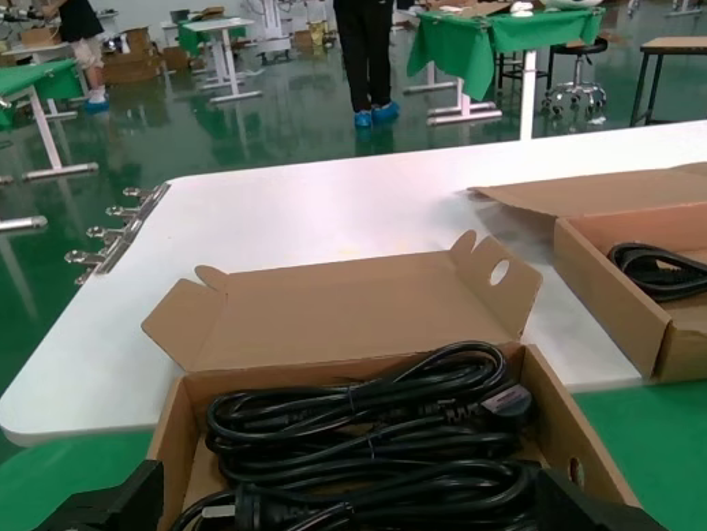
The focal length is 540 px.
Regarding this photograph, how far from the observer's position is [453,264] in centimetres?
53.4

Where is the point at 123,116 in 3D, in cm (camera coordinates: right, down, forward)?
(-226.2, -146.4, 513.8)

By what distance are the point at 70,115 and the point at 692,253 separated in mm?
6018

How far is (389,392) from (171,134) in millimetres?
4466

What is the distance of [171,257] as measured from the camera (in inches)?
24.79

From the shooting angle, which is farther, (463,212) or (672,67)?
(672,67)

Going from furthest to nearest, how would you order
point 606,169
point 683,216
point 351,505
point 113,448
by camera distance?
1. point 606,169
2. point 683,216
3. point 113,448
4. point 351,505

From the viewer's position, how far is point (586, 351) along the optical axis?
1.393 ft

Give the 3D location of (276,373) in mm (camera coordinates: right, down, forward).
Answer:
(-54, 75, 369)

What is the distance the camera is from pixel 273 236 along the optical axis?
0.655 metres

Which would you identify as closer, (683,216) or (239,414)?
(239,414)

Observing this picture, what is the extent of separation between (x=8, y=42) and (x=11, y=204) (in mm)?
2493

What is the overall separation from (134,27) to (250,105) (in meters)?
2.406

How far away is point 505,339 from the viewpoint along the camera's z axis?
38.4 centimetres

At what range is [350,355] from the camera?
1.254 ft

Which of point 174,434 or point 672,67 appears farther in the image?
point 672,67

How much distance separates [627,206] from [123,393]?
49.1cm

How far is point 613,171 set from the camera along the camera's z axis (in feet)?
2.456

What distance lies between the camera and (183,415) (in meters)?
0.346

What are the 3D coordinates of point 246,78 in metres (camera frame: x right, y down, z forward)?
(-1.201, -2.092, 5.937)

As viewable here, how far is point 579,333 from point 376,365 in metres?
0.181

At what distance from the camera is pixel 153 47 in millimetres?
6136

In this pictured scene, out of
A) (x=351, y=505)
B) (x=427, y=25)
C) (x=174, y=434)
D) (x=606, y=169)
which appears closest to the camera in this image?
(x=351, y=505)
